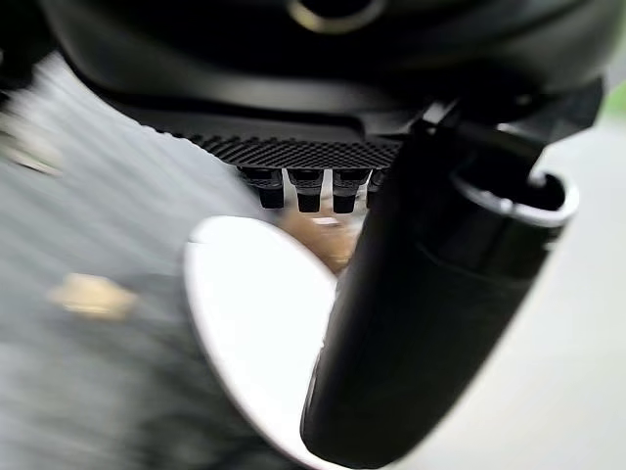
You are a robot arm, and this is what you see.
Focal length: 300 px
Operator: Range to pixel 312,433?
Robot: 8.6 cm or so.
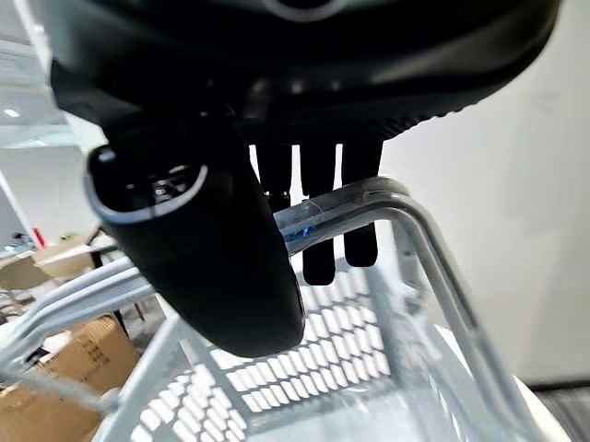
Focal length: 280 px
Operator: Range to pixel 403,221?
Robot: 10.6 cm or so.
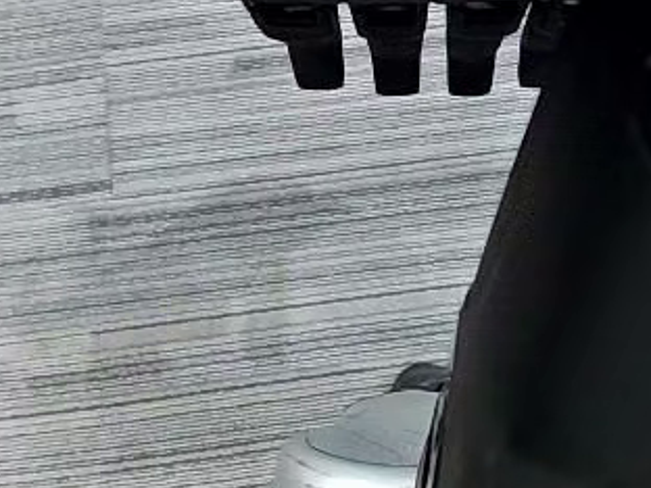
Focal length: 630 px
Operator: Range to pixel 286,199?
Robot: 60.1 cm or so.
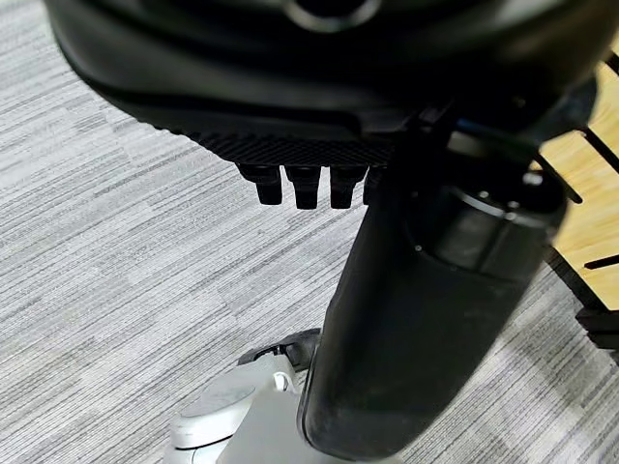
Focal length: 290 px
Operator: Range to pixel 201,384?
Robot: 54.5 cm or so.
